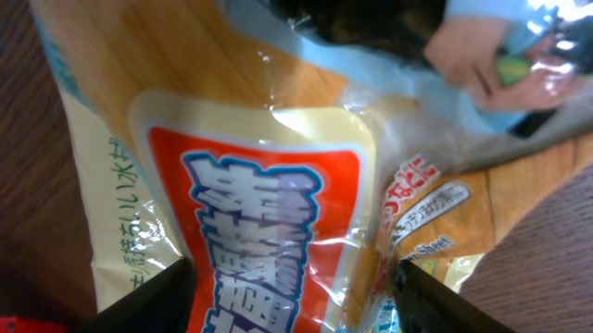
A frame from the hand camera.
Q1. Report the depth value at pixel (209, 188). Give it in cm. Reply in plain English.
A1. Pixel (209, 188) lies at roughly 7.8 cm from the camera.

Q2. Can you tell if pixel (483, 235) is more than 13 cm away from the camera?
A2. nope

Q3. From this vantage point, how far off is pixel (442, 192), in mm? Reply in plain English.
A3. The camera is separated from pixel (442, 192) by 81 mm.

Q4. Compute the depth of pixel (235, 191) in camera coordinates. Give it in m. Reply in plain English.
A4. The range from the camera to pixel (235, 191) is 0.077 m.

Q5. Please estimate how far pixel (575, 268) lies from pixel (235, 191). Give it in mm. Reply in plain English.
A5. Between pixel (575, 268) and pixel (235, 191), the distance is 101 mm.

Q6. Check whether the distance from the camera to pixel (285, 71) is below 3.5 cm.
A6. nope

